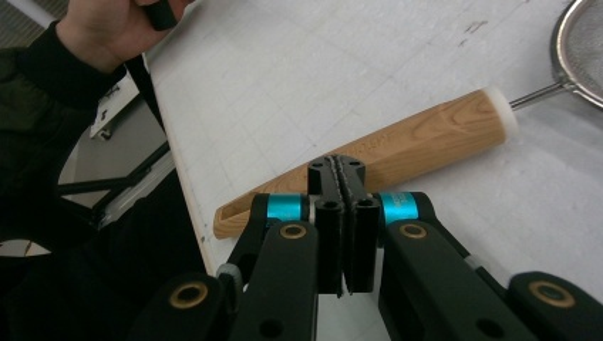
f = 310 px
Along the camera's viewing axis, the wooden handle at (428, 138) is 10.4 centimetres out.
The range from the camera to the spot at pixel (287, 174) is 12.3 centimetres.
Measured from the camera, the closer of the spot at pixel (350, 310) and the spot at pixel (376, 67) is the spot at pixel (350, 310).
The camera is separated from the spot at pixel (499, 78) by 11.8 centimetres.
The depth at the spot at pixel (255, 253) is 7.3 centimetres.
